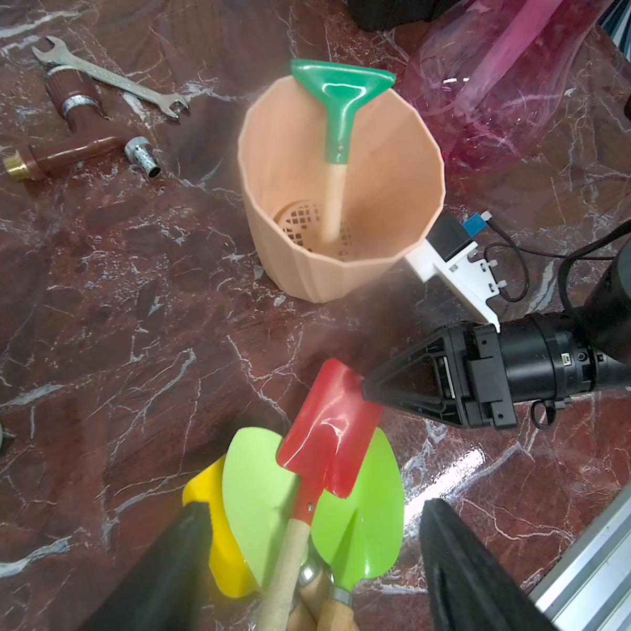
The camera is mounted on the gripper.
**Question:** How should I move, left or right, to get my gripper in line with the wrench located at (57, 56)?
**Answer:** left

**Question:** how about the brown tap fitting located at (99, 136), up or down from the gripper axis in the gripper cam?
**Answer:** up

**Question:** Along the approach direction, how far is the wrench located at (57, 56) past the fingertips? Roughly is fine.
**Answer:** 34 centimetres

**Question:** How far do the fingertips need to slide left or right to match up with the brown tap fitting located at (99, 136)? Roughly is fine.
**Answer:** left 19 centimetres

**Question:** Is the brown tap fitting located at (99, 136) beyond where the jaws end up after a 50 centimetres advance along their pointing direction?
**Answer:** no

